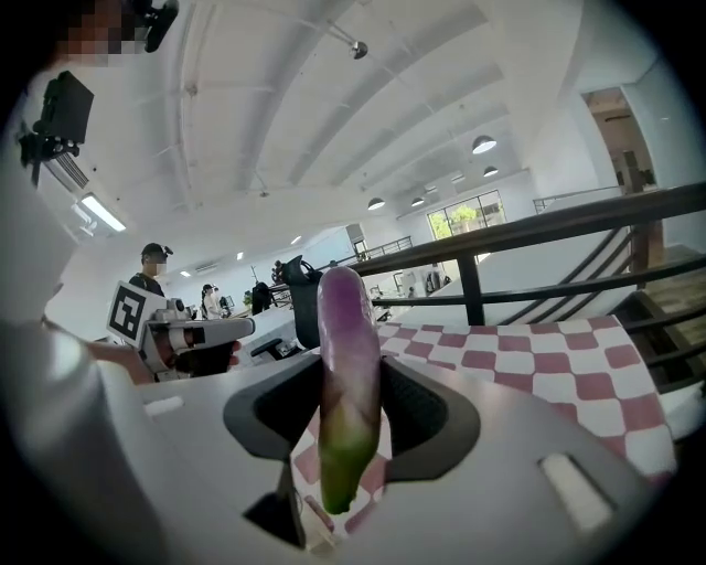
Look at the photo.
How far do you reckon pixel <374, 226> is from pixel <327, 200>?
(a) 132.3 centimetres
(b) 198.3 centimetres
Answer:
(b)
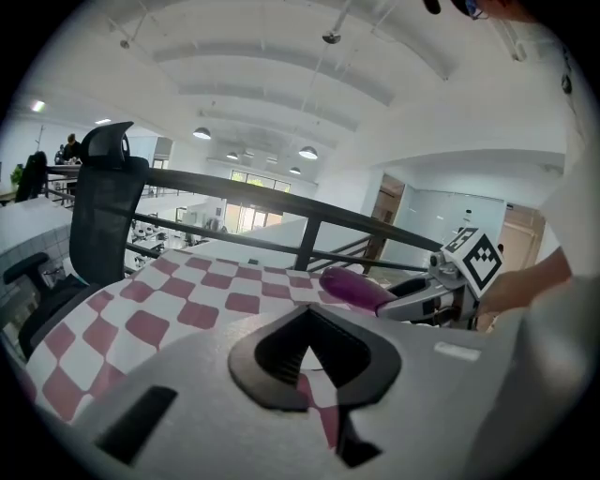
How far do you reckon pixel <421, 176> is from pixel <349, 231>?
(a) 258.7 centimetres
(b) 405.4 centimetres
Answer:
(a)
